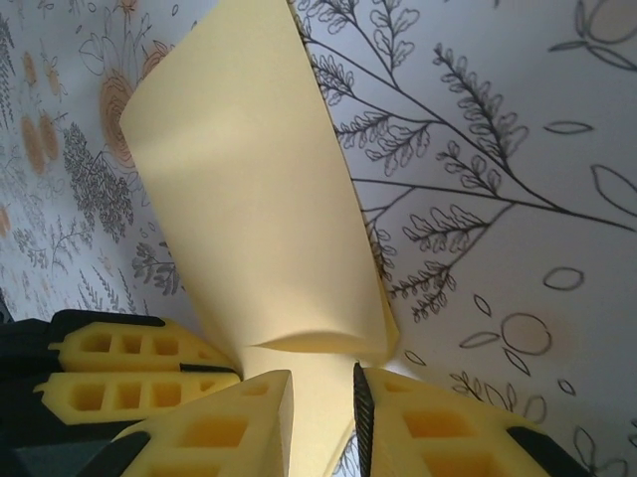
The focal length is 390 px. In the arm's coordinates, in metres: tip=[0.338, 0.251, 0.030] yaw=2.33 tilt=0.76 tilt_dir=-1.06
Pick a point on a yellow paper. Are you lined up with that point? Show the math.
Yellow paper: at (226, 126)
Spot straight below the gripper: (366, 357)
Error right in the image: about -0.052 m
Error up in the image: about 0.062 m
Image right, in the arm's axes = (cos(yaw), sin(yaw)) = (cos(2.33), sin(2.33)) = (-0.688, 0.725)
Image up, in the arm's axes = (-sin(yaw), cos(yaw)) = (-0.725, -0.688)
Move = error right * image right + error up * image up = -0.052 * (-0.688, 0.725) + 0.062 * (-0.725, -0.688) = (-0.009, -0.080) m
New position = tip + move = (0.338, 0.251) + (-0.009, -0.080) = (0.329, 0.171) m
Distance to move = sqrt((-0.009)^2 + (-0.080)^2) = 0.081 m
Lined up (within 0.02 m)? 0.081 >= 0.02, so no
